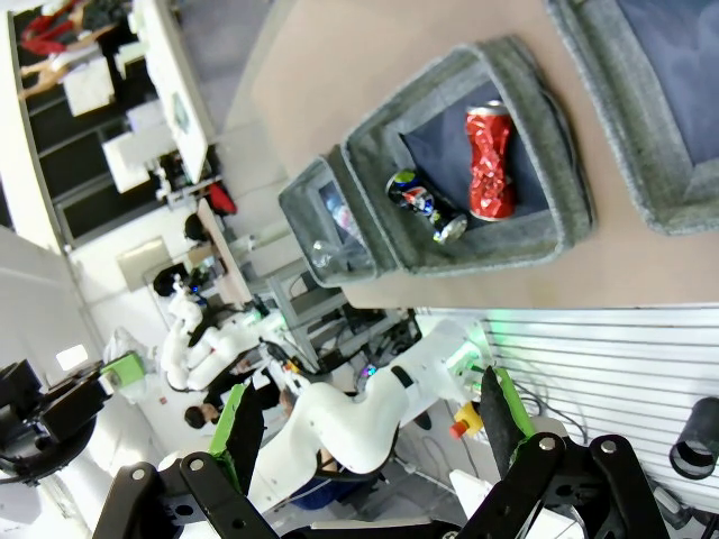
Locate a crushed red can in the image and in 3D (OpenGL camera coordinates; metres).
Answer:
(490, 160), at (0.140, 0.125, -0.403)

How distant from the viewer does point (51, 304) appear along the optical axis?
3.457 m

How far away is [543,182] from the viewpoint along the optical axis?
325mm

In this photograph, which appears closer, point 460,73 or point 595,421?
point 460,73

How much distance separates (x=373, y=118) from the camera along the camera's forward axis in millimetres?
486

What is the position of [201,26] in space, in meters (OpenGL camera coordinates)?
(-1.609, 2.625, -3.475)

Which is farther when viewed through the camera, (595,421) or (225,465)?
(595,421)

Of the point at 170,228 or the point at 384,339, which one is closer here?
the point at 384,339

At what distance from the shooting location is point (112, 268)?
5.079 metres

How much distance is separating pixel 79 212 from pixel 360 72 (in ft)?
19.697

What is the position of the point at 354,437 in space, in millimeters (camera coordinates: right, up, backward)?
(-5, -300, -742)

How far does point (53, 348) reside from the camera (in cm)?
298.4

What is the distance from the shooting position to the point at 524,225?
45.2cm

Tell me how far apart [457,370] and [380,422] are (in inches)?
8.50

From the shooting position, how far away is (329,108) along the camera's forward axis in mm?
690

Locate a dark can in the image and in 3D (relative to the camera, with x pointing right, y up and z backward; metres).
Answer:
(424, 206), at (0.088, 0.096, -0.530)

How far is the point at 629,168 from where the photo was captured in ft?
0.814

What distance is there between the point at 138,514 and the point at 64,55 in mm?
4867

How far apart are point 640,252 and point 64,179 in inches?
262.53
